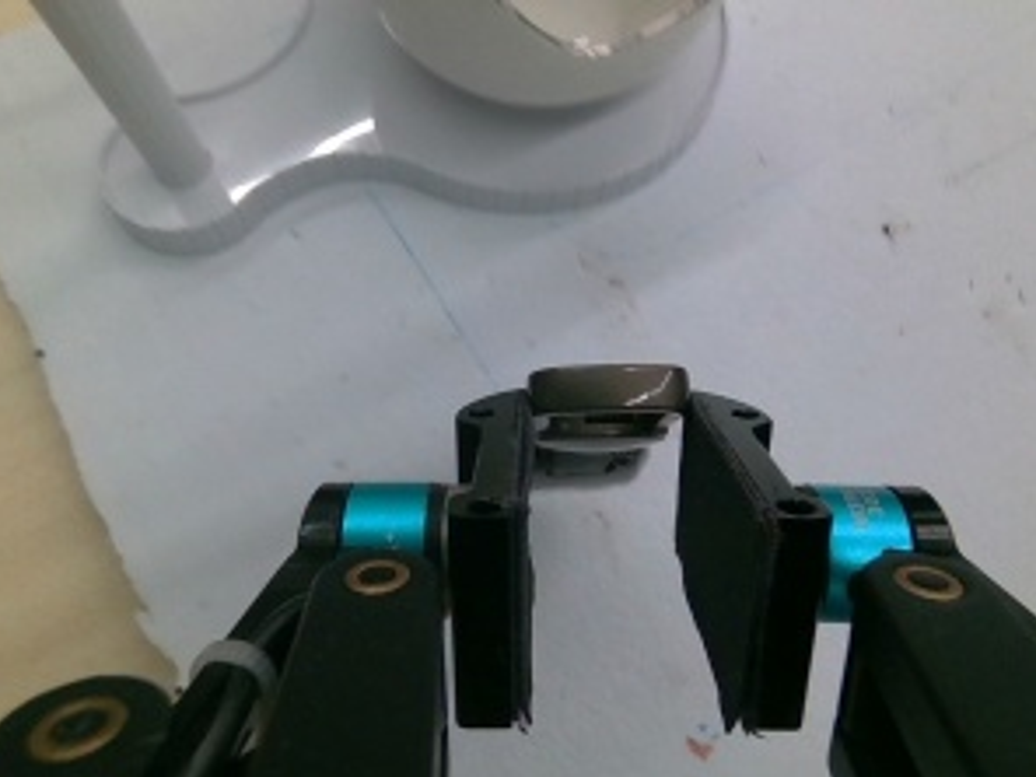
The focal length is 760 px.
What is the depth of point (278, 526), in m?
0.253
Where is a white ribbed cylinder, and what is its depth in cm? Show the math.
Position in the image: (106, 68)
Edge pixels: (102, 101), (153, 64)
Size in the image = sqrt((153 - 102)**2 + (101 - 64)**2) = 63 px
Physical size ~ 1.9 cm
Depth = focal length * physical size / size in the image = 760 * 1.9 / 63 = 22.9 cm
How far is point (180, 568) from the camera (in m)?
0.247
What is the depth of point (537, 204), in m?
0.290
